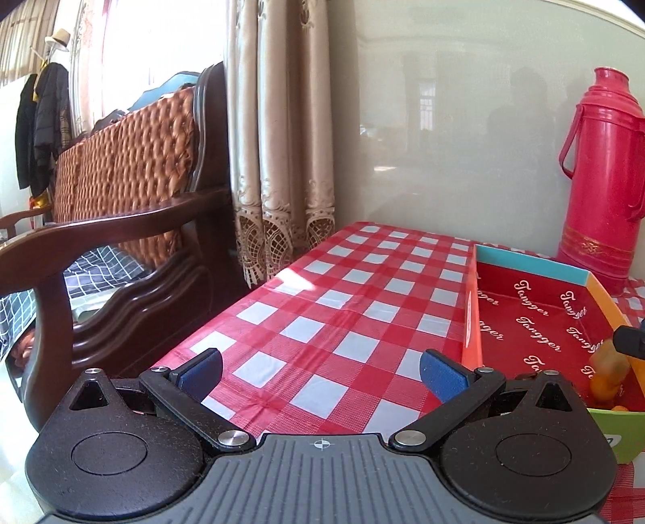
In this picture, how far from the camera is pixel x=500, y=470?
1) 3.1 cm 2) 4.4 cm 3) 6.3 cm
2
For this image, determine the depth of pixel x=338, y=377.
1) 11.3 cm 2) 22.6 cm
2
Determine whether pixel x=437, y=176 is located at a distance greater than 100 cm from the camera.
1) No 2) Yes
1
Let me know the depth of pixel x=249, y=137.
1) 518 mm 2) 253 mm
1
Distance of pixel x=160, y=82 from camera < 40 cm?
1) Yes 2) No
2
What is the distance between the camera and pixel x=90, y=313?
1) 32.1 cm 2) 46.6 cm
2
